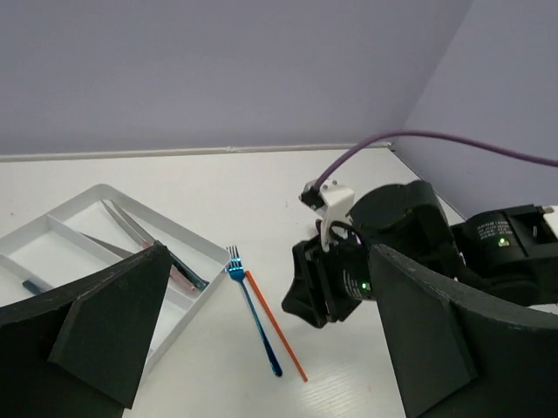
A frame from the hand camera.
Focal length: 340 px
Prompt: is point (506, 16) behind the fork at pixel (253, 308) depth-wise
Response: Yes

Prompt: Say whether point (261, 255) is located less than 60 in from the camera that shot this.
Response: Yes

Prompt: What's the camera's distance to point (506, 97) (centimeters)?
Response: 78.6 cm from the camera.

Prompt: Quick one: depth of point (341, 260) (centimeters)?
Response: I'd say 35.1 cm.

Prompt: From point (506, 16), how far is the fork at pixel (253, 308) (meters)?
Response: approx 0.848 m

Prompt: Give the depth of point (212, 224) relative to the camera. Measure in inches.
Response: Roughly 24.2 in.

